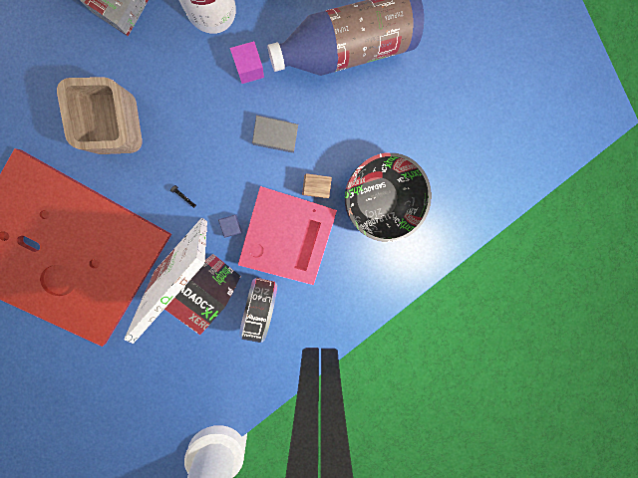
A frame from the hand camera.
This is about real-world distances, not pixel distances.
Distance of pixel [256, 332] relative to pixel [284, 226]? approx. 14.7 cm
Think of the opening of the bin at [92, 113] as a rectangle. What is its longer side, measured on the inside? approx. 6.4 cm
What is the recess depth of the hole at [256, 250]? approx. 0.4 cm
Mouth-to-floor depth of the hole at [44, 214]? approx. 0.4 cm
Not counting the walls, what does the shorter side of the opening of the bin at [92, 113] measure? approx. 5.2 cm
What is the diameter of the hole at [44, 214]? approx. 1.2 cm
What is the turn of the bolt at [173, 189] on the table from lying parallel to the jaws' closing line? approx. 42°
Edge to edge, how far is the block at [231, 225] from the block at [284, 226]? approx. 0.8 cm
